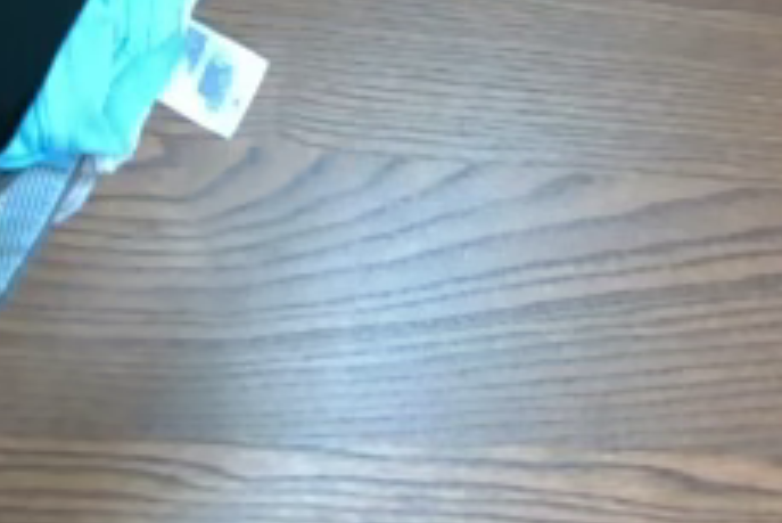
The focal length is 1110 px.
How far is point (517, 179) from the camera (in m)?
0.483
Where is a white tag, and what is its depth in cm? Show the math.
Position in the image: (213, 87)
Endpoints: (192, 121), (231, 41)
Size in the image = sqrt((231 - 192)**2 + (121 - 41)**2) = 89 px
Physical size ~ 3.7 cm
Depth = focal length * physical size / size in the image = 1110 * 3.7 / 89 = 46.1 cm
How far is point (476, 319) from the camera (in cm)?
46.9
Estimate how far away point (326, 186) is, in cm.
46.7
